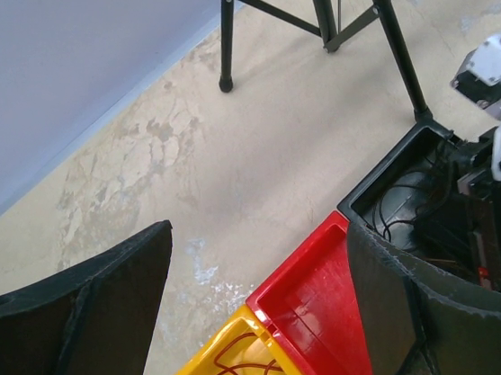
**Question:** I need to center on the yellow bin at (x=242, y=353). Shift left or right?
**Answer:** Left.

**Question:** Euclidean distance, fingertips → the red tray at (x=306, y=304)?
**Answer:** 262mm.

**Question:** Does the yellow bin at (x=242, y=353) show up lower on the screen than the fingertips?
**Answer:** Yes.

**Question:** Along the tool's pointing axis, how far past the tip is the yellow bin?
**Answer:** 24mm.

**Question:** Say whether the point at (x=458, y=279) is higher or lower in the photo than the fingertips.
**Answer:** Lower.

